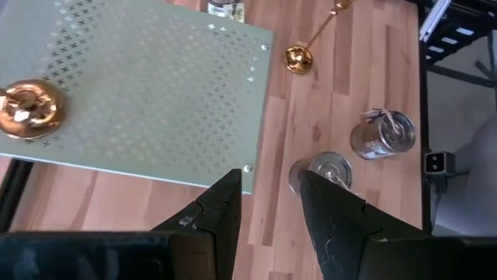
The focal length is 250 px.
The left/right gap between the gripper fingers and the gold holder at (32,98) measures 0.235 meters left.
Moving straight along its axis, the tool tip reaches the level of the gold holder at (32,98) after 0.158 meters.
